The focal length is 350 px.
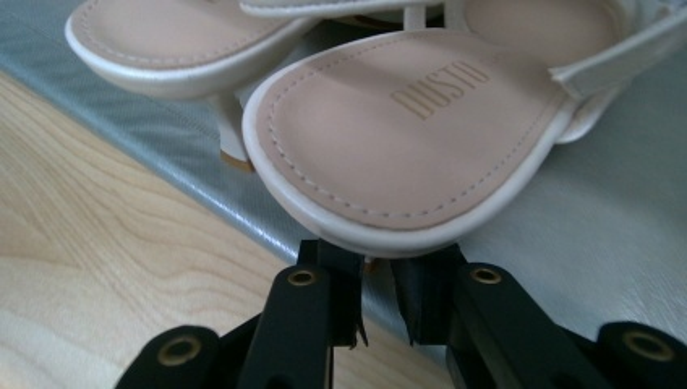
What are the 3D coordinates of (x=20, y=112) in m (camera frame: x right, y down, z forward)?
(-0.159, -0.041, 0.172)

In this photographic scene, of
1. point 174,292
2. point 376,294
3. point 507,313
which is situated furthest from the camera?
point 174,292

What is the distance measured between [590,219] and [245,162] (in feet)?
0.441

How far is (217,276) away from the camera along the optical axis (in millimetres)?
132

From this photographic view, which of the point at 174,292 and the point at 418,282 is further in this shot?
the point at 174,292

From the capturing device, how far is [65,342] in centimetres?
12.6

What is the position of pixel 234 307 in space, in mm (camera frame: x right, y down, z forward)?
(-39, 40, 127)

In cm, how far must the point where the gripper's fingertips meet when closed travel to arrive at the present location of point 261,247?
4.8

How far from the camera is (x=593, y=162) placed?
14.0cm

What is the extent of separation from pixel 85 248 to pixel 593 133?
21.3cm

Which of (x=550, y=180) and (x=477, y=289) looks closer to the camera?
(x=477, y=289)

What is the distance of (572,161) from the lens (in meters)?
0.141

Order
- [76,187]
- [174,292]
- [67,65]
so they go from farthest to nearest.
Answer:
[67,65], [76,187], [174,292]

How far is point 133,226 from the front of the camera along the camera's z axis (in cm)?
14.3

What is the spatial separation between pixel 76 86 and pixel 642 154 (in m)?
0.253

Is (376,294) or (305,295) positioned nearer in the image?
(305,295)

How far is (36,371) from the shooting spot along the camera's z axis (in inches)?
4.82

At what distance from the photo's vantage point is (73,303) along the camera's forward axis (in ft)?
0.431

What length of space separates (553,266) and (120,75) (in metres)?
0.143

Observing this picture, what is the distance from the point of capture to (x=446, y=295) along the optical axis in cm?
7.6

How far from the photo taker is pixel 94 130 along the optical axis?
162 mm

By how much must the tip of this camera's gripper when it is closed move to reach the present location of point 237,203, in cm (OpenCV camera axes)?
(-5.1, -0.5, 2.7)

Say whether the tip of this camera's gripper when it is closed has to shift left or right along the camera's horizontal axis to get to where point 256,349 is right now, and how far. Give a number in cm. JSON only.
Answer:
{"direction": "left", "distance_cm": 2.2}

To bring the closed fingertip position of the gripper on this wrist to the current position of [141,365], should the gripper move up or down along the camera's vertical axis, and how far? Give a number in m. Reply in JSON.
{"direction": "down", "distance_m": 0.018}

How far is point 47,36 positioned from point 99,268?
0.138 metres

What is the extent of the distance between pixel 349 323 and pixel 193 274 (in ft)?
0.267

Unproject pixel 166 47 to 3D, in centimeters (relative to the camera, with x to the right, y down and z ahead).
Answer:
(-4.2, -3.5, 8.3)
